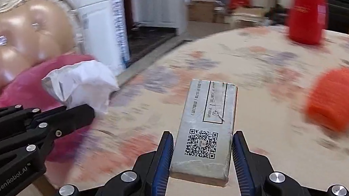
**From where this photo was taken, how far away is the small box seen at x=206, y=131?**
11.6 centimeters.

**Ignore everything else; how wide is the small box seen at x=206, y=131?**
3.1 centimeters.

